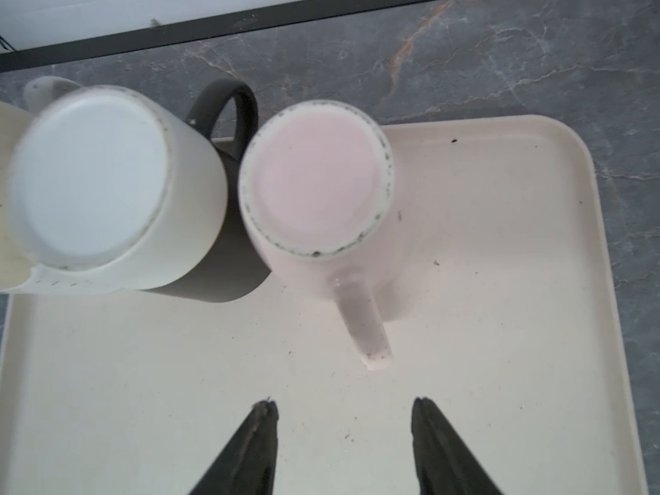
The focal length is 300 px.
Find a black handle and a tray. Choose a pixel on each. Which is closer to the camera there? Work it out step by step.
Black handle: pixel (212, 109), depth ≈ 15.2 cm
Tray: pixel (131, 381), depth ≈ 19.7 cm
Comparison: 15.2 < 19.7
Closer: black handle
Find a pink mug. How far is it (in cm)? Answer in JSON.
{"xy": [319, 195], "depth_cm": 9.9}
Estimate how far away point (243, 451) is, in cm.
6.9
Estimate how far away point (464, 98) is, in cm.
21.0
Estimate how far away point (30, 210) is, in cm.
10.9
